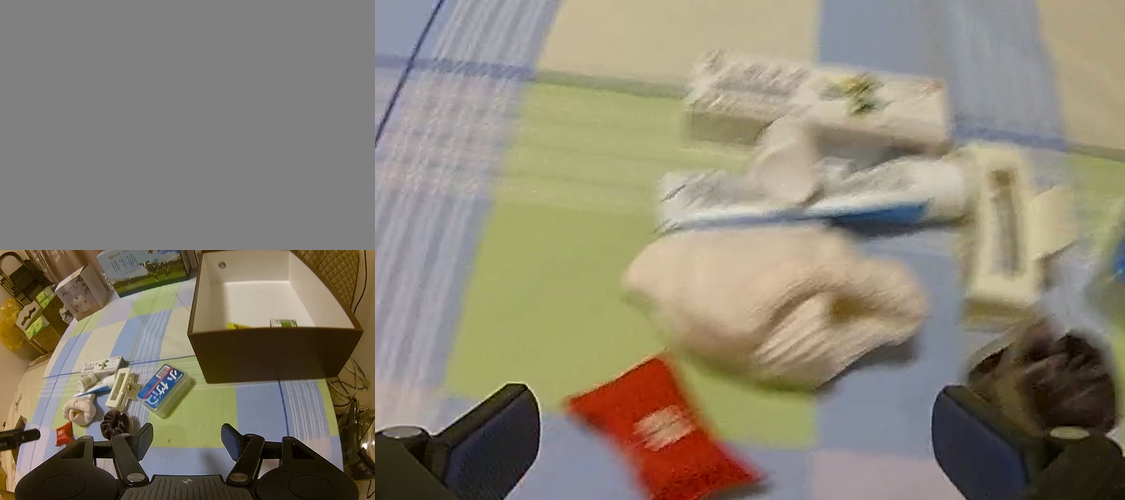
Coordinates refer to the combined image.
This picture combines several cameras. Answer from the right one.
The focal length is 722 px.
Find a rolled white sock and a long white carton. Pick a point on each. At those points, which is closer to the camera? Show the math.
Rolled white sock: pixel (776, 300), depth ≈ 24.4 cm
Long white carton: pixel (820, 98), depth ≈ 33.7 cm
Depths: 24.4 < 33.7
Closer to the camera: rolled white sock
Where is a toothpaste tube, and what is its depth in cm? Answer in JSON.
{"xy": [821, 208], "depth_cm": 30.1}
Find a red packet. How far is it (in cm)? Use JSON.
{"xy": [665, 455], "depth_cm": 23.6}
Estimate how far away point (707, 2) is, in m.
0.398
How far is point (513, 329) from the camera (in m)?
0.284
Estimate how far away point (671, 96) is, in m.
0.358
